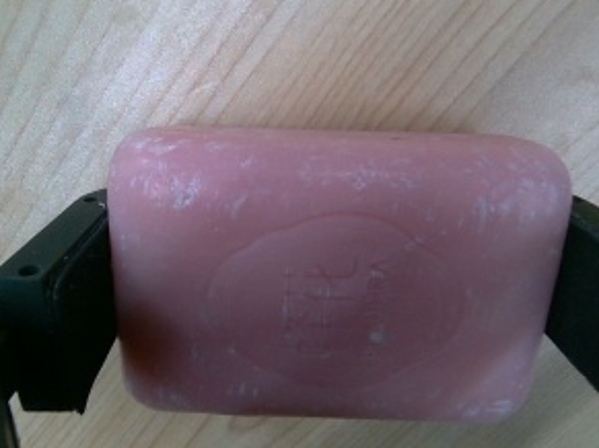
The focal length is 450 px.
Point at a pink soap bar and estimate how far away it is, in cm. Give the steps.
Pixel: (338, 257)
Edge pixels: (113, 268), (552, 280)
Size in pixels = √((552 − 113)² + (280 − 268)²) = 439 px
True size ≈ 7.3 cm
Distance from the camera = focal length × true size / size in pixels = 450 × 7.3 / 439 = 7.5 cm
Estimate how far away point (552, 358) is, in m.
0.110
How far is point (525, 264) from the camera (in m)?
0.071
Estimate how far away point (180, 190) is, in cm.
6.8
